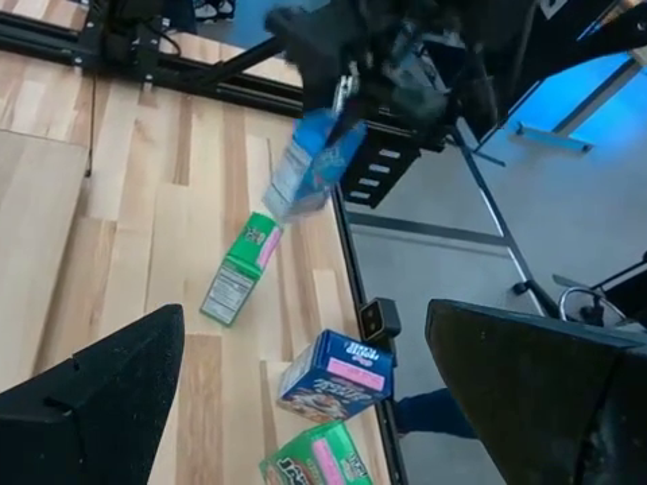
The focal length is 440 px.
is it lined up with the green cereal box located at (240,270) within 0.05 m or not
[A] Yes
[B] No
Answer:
B
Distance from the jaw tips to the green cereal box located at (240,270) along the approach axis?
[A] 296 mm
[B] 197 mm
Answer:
A
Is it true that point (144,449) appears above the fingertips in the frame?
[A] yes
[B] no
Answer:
B
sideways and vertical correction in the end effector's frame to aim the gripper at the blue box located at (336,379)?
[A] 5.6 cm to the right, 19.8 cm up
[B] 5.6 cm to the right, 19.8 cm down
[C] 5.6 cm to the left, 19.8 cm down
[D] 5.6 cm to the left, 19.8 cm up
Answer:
B
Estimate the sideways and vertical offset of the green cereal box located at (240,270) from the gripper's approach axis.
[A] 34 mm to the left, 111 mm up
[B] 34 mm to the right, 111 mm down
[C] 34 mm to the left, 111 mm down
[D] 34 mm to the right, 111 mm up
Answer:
C
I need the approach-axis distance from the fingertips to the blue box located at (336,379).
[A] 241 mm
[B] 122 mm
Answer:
A
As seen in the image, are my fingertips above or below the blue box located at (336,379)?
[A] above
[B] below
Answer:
A
